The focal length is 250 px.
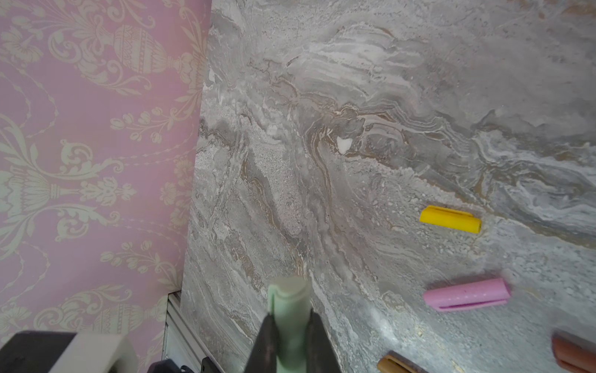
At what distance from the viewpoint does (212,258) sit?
478 mm

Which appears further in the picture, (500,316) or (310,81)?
(310,81)

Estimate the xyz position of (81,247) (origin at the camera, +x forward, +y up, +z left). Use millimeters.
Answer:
(483, -113, 433)

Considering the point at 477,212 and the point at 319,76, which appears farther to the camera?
the point at 319,76

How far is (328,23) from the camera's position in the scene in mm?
306

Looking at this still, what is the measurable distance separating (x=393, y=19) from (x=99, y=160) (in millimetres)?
549

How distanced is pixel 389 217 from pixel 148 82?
54.1 cm

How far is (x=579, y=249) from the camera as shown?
16.5 cm

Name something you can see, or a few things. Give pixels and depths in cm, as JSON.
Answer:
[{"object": "sage-green cap", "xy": [288, 316], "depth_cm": 8.7}]

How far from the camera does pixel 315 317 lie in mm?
89

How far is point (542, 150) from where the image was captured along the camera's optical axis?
0.582ft

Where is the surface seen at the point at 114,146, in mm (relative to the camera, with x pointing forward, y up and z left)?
(493, 77, 373)

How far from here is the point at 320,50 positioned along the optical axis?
0.314m

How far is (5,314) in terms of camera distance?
1.379 ft

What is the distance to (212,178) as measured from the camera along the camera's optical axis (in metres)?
0.491

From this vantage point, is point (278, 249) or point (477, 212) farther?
point (278, 249)

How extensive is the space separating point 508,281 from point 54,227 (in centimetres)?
66.1

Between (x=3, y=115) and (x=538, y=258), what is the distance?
0.685m
